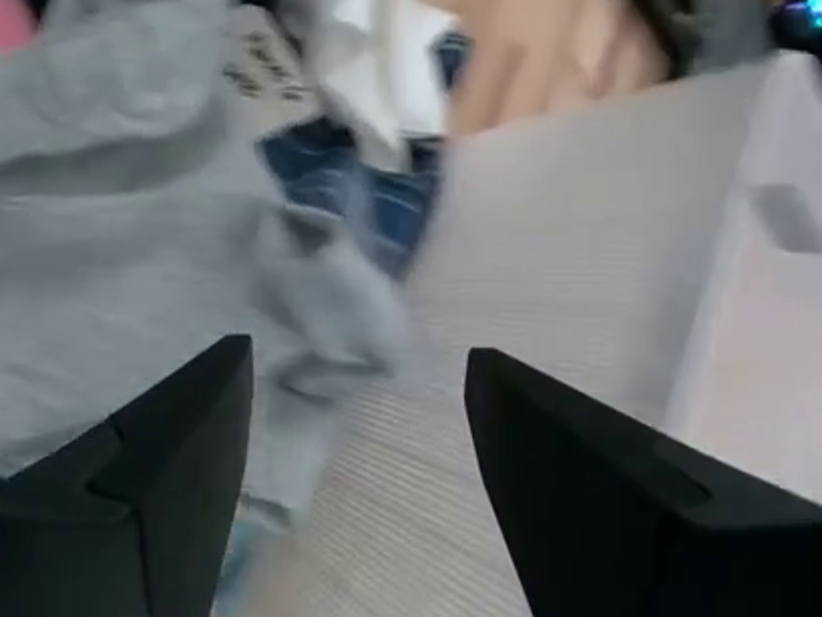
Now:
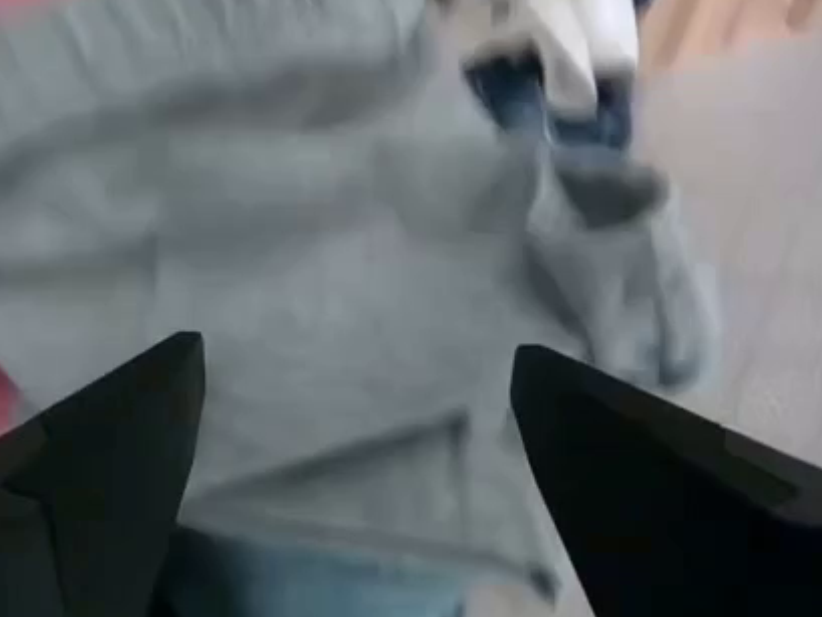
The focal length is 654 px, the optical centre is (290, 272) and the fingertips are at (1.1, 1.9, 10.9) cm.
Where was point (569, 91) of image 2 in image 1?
[377, 152]
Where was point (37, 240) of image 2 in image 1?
out of view
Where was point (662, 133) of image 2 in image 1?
[469, 185]
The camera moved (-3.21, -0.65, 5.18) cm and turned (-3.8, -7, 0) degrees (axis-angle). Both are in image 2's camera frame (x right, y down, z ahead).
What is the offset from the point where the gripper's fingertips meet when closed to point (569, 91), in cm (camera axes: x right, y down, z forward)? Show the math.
Match in image 1: (377, 152)
Lens distortion: small
With the camera's turn undone = (377, 152) rotated by (3.8, 7, 0) degrees = (462, 103)
Shift in x = 462 - 569 = -107 px
Pixels from centre = 462 - 290 = 172 px
Depth = (focal length * move right - pixels from centre * move ahead) / shift = (654 * (-3.21) - 172 * 5.18) / (-107) = (-2099.34 - 890.96) / (-107) = -2990.3 / (-107) = 27.9 cm
Right of the camera = (x - centre x) * depth / focal length = (569 - 290) * 27.9 / 654 = 11.9 cm
Down from the camera = (y - centre y) * depth / focal length = (91 - 272) * 27.9 / 654 = -7.7 cm
From the fingertips = (right, down, depth) - fingertips = (11.9, -7.7, 27.9) - (1.1, 1.9, 10.9) = (10.8, -9.6, 17.0) cm
Between the fingers? no
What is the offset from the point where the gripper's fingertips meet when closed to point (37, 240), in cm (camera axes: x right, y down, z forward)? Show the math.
Match in image 1: out of view, so can't triangulate
Depth by eye ~ 13.4 cm
Right of the camera = (x - centre x) * depth / focal length = (37 - 290) * 13.4 / 654 = -5.2 cm
Down from the camera = (y - centre y) * depth / focal length = (240 - 272) * 13.4 / 654 = -0.7 cm
From the fingertips = (right, down, depth) - fingertips = (-5.2, -0.7, 13.4) - (1.1, 1.9, 10.9) = (-6.3, -2.6, 2.5) cm
Between the fingers? no
